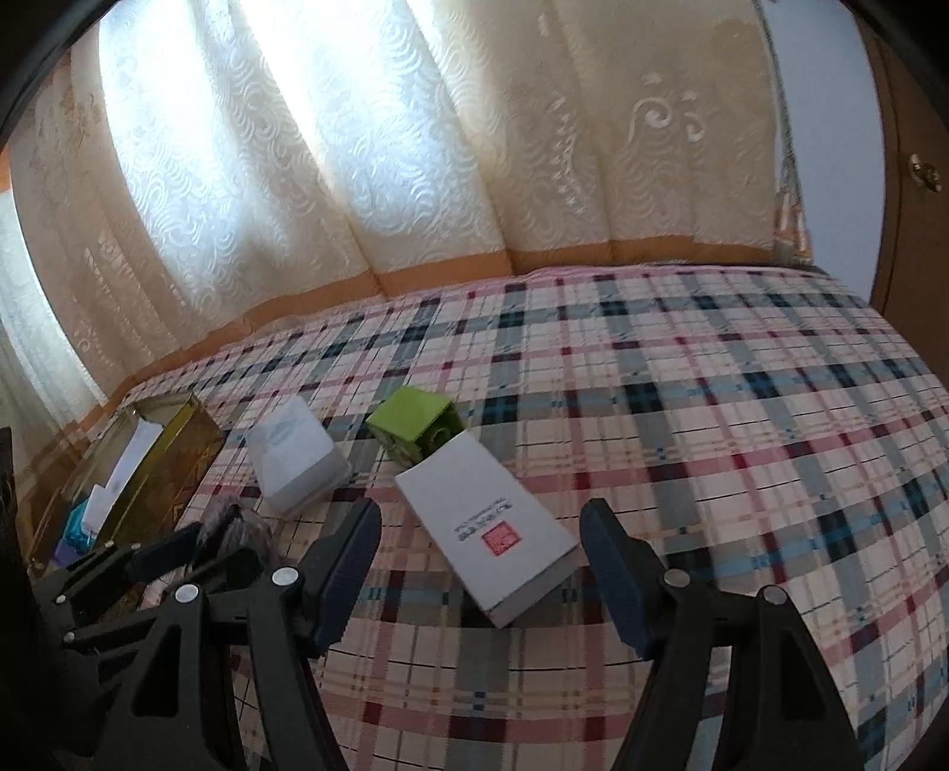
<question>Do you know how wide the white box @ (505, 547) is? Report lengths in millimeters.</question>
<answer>approx. 39mm</answer>
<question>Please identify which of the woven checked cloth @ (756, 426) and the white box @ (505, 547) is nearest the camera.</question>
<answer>the white box</answer>
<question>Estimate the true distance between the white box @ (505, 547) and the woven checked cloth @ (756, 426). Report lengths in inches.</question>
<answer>approx. 6.0in</answer>
